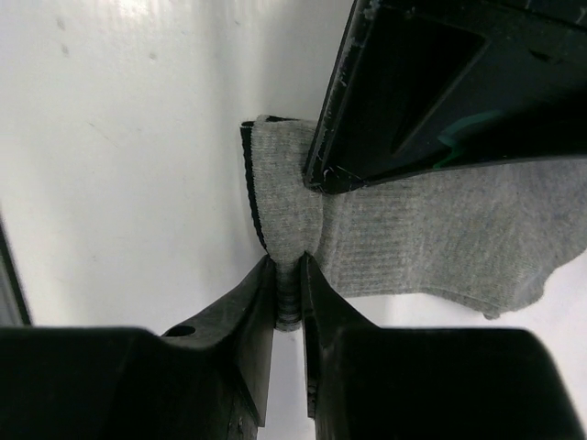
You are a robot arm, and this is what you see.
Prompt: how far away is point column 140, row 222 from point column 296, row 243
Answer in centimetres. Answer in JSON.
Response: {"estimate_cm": 6.2}

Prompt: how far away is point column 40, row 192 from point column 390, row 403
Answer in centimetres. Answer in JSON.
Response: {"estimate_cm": 14.7}

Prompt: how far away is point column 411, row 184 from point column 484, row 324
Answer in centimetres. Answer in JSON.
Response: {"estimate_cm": 10.5}

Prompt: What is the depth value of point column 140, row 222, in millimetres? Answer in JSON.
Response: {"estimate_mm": 142}

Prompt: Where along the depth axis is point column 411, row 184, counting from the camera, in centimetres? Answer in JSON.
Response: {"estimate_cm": 14.9}

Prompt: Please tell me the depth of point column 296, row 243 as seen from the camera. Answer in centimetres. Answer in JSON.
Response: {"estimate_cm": 14.1}

